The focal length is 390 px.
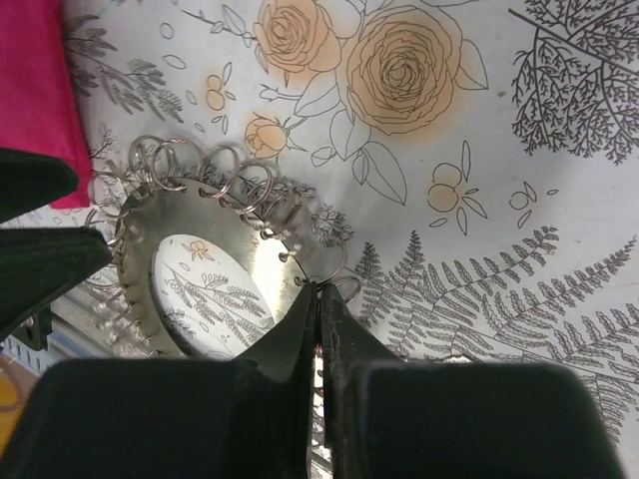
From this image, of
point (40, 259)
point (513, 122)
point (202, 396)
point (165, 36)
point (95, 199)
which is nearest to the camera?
point (202, 396)

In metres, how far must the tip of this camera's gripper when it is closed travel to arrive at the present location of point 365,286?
0.023

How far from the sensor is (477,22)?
0.113 meters

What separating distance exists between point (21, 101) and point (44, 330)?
178mm

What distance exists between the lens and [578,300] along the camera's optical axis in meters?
0.132

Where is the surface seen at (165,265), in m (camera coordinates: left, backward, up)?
(0.084, -0.208, -0.012)

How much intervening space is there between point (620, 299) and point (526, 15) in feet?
0.308

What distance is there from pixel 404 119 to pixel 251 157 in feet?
0.212

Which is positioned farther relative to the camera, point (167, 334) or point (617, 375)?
point (167, 334)

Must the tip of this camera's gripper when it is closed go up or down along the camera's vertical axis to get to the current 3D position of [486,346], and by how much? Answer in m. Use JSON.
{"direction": "down", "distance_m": 0.022}

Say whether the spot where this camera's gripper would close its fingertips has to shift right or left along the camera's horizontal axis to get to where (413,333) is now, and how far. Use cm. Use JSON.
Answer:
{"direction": "right", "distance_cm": 3.9}

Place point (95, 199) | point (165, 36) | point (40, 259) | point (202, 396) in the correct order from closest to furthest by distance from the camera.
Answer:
point (202, 396) < point (40, 259) < point (165, 36) < point (95, 199)

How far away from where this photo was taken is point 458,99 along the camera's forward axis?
12.3 cm

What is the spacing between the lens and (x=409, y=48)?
12.3cm

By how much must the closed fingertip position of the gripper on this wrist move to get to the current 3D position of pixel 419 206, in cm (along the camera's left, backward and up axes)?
(-3.6, 0.8, 3.2)

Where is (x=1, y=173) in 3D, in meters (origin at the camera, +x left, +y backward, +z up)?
(0.093, -0.112, 0.021)

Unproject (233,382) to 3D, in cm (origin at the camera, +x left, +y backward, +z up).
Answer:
(0.8, -3.3, -1.2)

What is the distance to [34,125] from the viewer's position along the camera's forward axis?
179mm

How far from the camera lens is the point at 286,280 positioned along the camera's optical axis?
0.582 feet

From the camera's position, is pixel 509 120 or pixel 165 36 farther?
pixel 165 36

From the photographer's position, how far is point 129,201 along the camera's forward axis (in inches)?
7.70

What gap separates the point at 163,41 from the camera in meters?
0.156

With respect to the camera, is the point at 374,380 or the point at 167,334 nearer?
the point at 374,380

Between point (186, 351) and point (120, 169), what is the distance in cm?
10.9

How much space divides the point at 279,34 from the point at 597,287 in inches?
5.47

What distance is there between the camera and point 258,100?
0.150 meters

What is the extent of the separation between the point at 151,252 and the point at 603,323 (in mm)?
203
